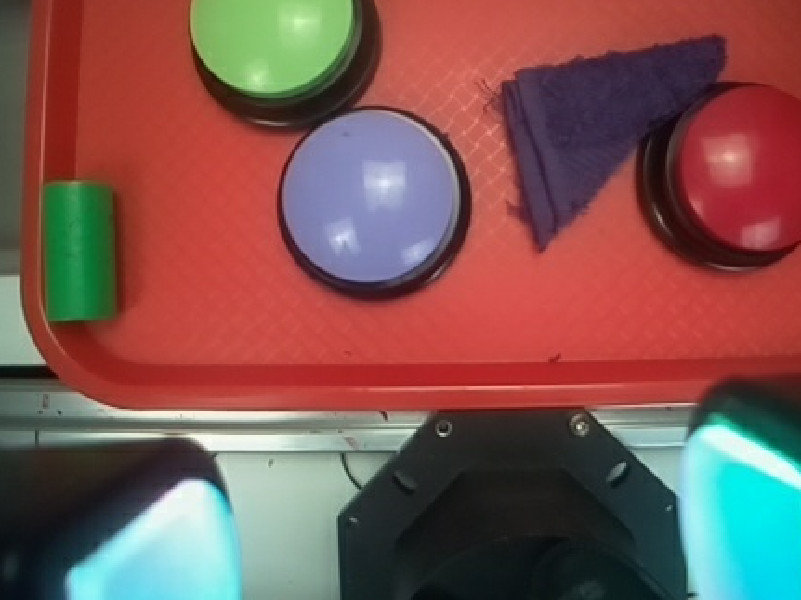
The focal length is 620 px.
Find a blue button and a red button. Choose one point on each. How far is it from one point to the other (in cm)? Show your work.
Blue button: at (372, 201), depth ≈ 25.4 cm
Red button: at (755, 171), depth ≈ 25.4 cm
Difference in the image plane ≈ 16.0 cm
Depth difference = 25.4 - 25.4 = 0.0 cm
Total distance = sqrt(difference in the image plane^2 + depth difference^2) = sqrt(16.0^2 + 0.0^2) = 16.0 cm
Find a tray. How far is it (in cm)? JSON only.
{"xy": [458, 357], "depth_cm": 28.5}
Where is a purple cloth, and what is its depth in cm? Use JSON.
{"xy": [590, 125], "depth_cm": 27.4}
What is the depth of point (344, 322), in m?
0.282
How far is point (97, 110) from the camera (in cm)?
28.3
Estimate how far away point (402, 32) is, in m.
0.290
